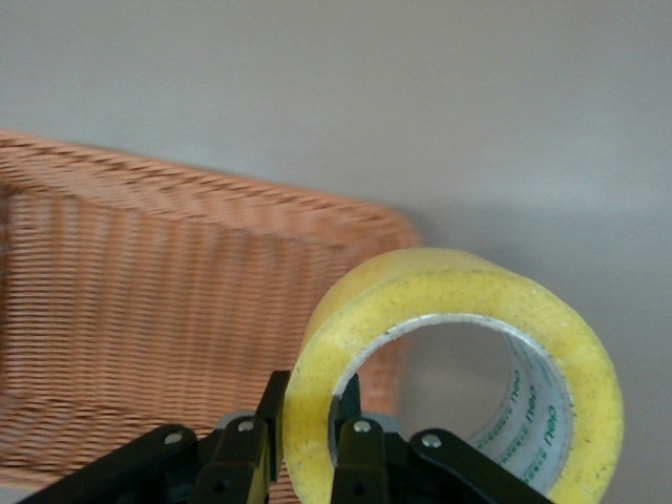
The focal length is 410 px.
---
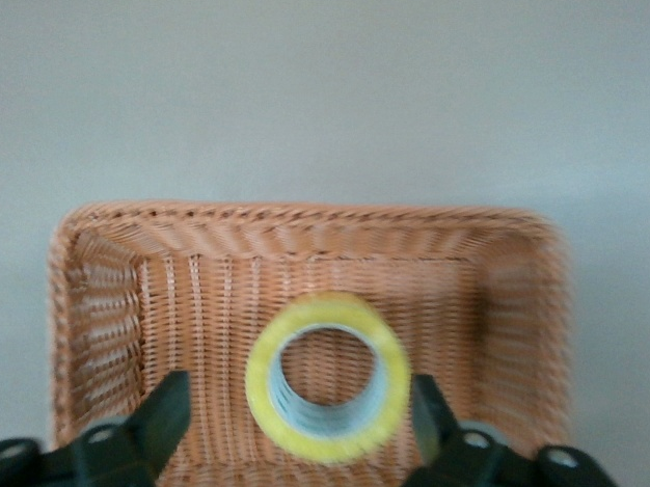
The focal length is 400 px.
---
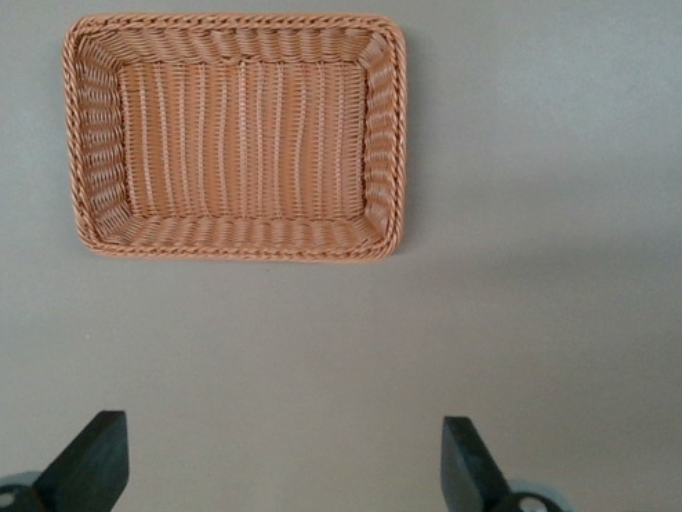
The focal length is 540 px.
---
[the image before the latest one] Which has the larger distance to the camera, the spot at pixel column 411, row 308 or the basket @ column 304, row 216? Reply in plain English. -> Between the spot at pixel column 411, row 308 and the basket @ column 304, row 216, the one lying at greater depth is the spot at pixel column 411, row 308.
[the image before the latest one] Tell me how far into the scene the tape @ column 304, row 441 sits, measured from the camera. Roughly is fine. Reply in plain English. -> Along the camera's viewing axis, the tape @ column 304, row 441 is 28cm out.
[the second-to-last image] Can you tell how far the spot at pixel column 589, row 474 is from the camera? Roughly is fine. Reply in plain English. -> The depth at the spot at pixel column 589, row 474 is 9cm.
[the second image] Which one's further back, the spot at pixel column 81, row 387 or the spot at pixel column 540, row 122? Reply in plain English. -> Of the spot at pixel column 81, row 387 and the spot at pixel column 540, row 122, the more distant from the viewpoint is the spot at pixel column 540, row 122.
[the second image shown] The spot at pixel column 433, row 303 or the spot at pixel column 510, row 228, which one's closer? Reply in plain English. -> In the depth comparison of the spot at pixel column 510, row 228 and the spot at pixel column 433, row 303, the closer one is the spot at pixel column 510, row 228.
